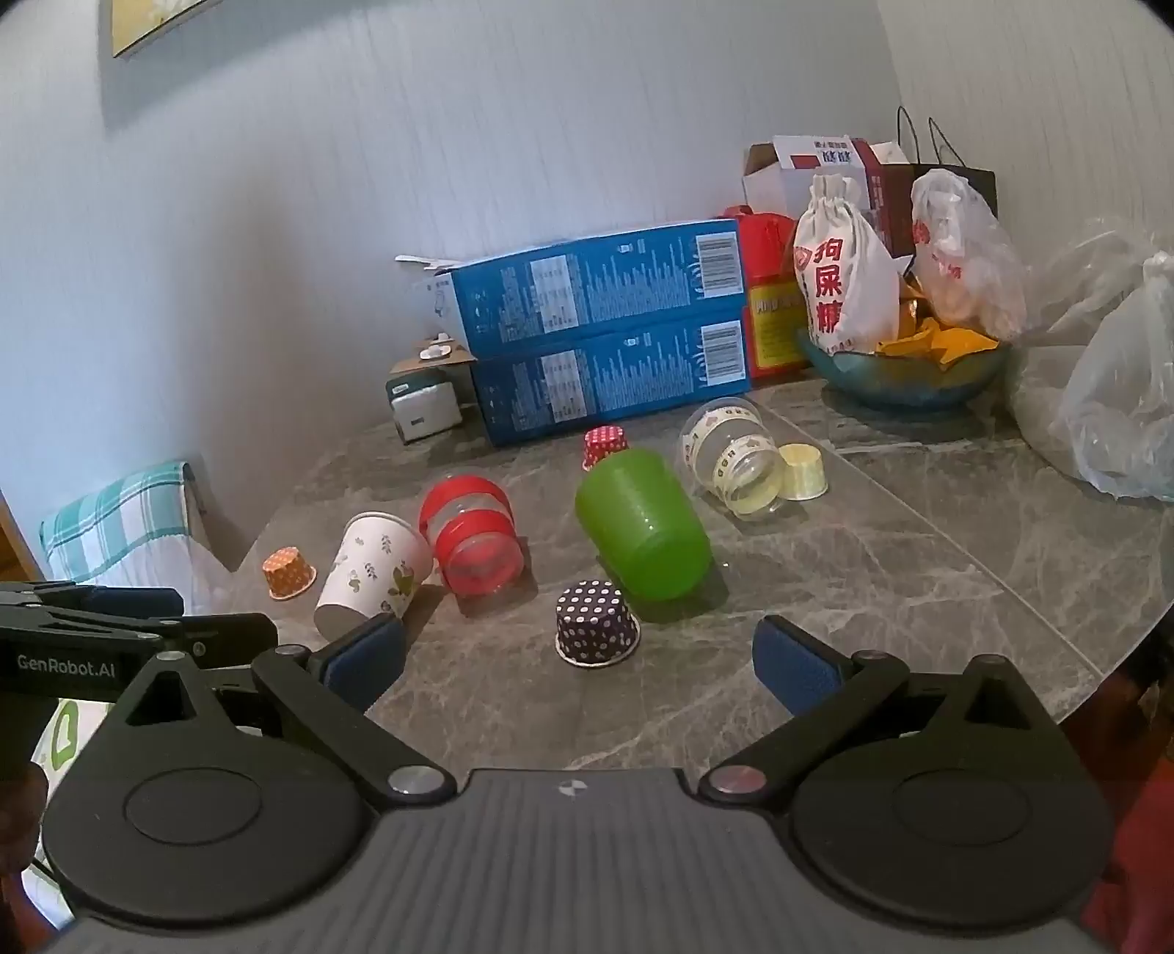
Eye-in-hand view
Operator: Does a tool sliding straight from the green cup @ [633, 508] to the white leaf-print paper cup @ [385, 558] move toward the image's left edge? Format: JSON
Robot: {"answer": "yes"}
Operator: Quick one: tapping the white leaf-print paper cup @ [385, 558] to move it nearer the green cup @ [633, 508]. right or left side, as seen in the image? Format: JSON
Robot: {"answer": "left"}
